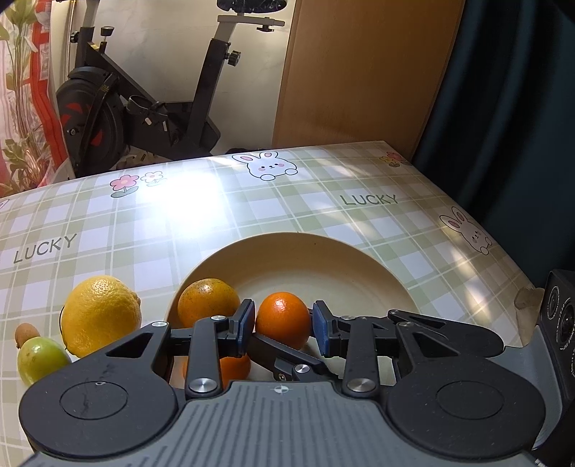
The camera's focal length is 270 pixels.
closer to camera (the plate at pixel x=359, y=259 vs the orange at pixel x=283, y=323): The orange
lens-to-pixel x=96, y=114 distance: 28.4 inches
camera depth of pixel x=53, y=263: 7.4 inches
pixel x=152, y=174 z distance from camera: 12.0 inches
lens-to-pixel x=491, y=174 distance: 14.1 inches
